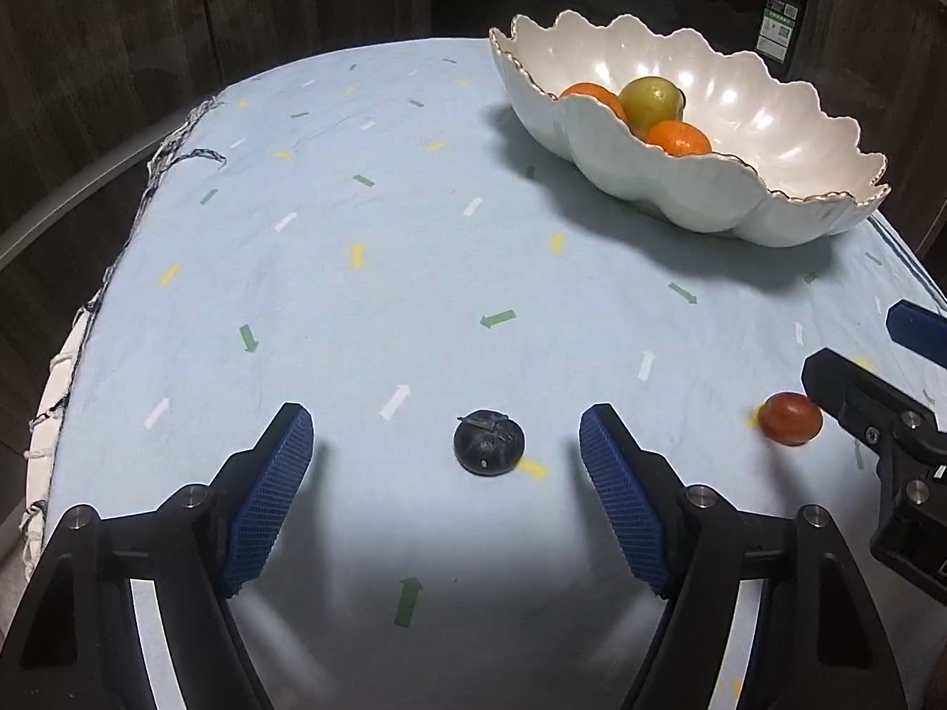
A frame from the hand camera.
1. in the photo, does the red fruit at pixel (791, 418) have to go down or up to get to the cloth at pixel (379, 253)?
up
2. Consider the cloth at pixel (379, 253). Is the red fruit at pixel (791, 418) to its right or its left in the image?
right
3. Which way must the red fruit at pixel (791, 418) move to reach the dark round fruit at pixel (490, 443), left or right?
left
